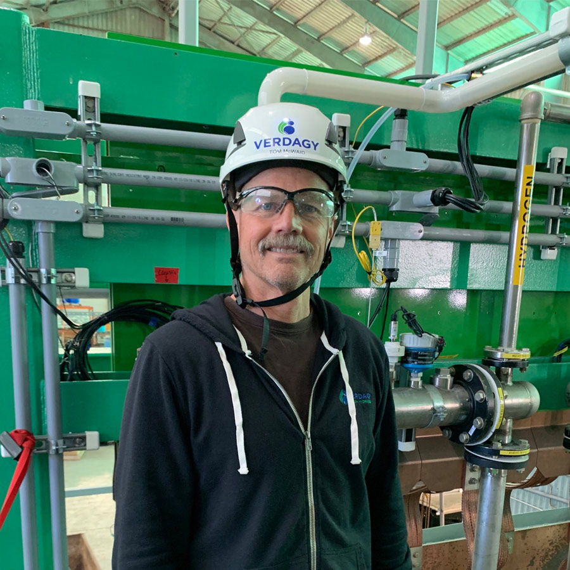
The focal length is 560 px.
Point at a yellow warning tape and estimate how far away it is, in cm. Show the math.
Position in the image: (524, 223)
Edge pixels: (517, 284), (529, 164)
Size in the image = √((529 − 517)² + (284 − 164)²) = 121 px
Physical size ≈ 34.4 cm
Depth = focal length × physical size / size in the image = 560 × 34.4 / 121 = 159.2 cm
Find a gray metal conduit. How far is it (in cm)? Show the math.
Position in the image: (463, 235)
Edge pixels: (347, 233), (569, 242)
Size in the image = √((569 − 347)² + (242 − 233)²) = 222 px
Physical size ≈ 66.7 cm
Depth = focal length × physical size / size in the image = 560 × 66.7 / 222 = 168.3 cm
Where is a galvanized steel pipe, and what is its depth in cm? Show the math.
Position in the image: (520, 218)
Edge pixels: (506, 348), (533, 91)
Size in the image = √((533 − 506)² + (348 − 91)²) = 258 px
Physical size ≈ 73.4 cm
Depth = focal length × physical size / size in the image = 560 × 73.4 / 258 = 159.3 cm
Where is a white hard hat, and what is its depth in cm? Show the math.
Position in the image: (284, 142)
Edge pixels: (230, 140), (337, 143)
Size in the image = √((337 − 230)² + (143 − 140)²) = 107 px
Physical size ≈ 21.9 cm
Depth = focal length × physical size / size in the image = 560 × 21.9 / 107 = 114.6 cm
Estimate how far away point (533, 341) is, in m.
1.91
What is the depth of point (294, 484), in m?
1.06
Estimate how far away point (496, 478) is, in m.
1.60
